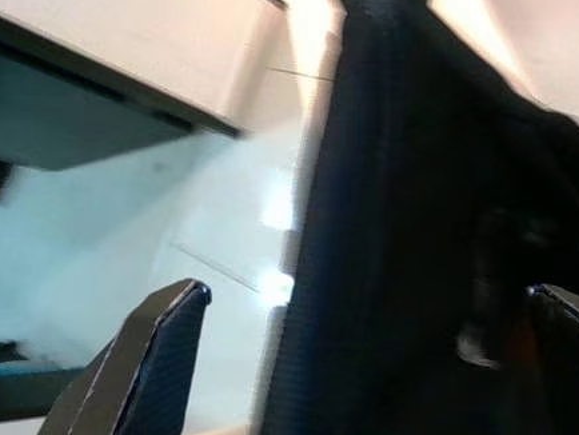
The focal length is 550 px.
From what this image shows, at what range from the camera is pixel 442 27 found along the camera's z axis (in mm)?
119

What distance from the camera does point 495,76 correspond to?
147mm

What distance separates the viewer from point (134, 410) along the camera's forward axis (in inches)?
2.97

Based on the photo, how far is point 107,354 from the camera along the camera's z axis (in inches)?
3.38

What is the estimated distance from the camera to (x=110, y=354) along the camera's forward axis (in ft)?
0.281
